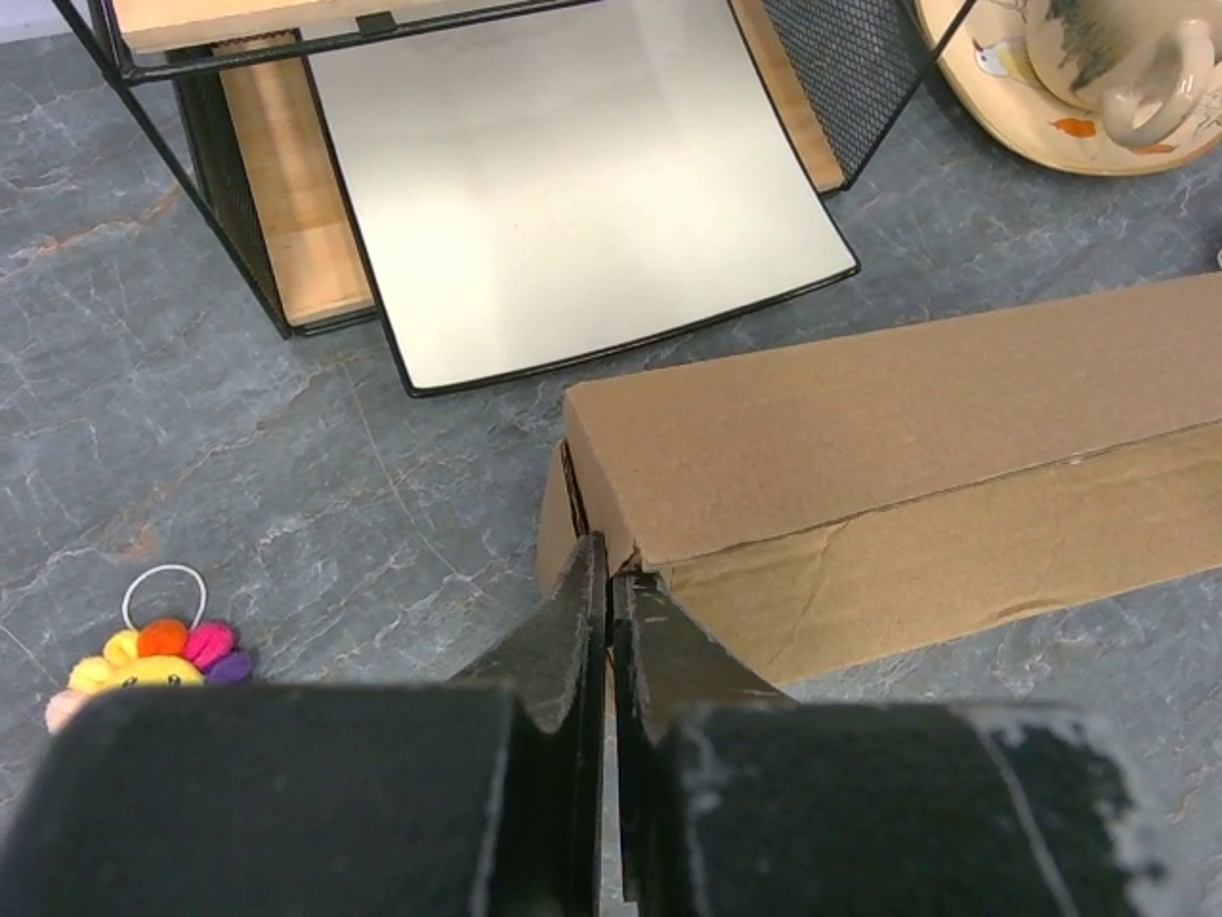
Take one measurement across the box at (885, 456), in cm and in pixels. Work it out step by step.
Real size ~ 7.1 cm
Endpoints: (864, 334), (918, 645)
Apparent size = sqrt((918 - 864)**2 + (645 - 334)**2) = 316 px
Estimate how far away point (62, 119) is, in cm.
35.7
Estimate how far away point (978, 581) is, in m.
0.166
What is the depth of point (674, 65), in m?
0.379
